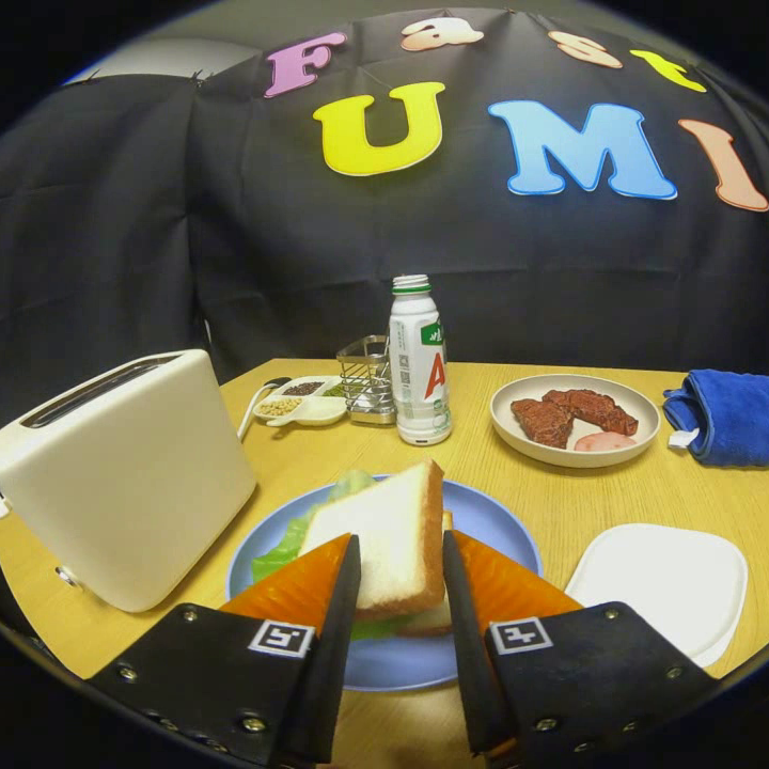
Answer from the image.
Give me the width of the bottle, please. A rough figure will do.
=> Maybe 6 centimetres.
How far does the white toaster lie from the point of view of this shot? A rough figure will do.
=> Somewhere near 16 centimetres.
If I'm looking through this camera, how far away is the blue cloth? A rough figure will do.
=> I'd say 28 centimetres.
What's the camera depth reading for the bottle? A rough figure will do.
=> Estimated at 34 centimetres.
